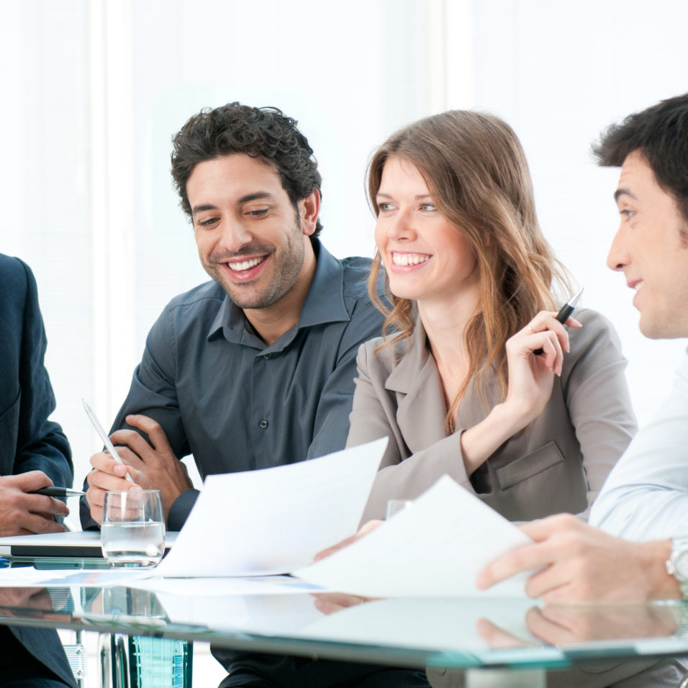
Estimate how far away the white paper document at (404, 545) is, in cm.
318.5
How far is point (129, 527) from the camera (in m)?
3.530
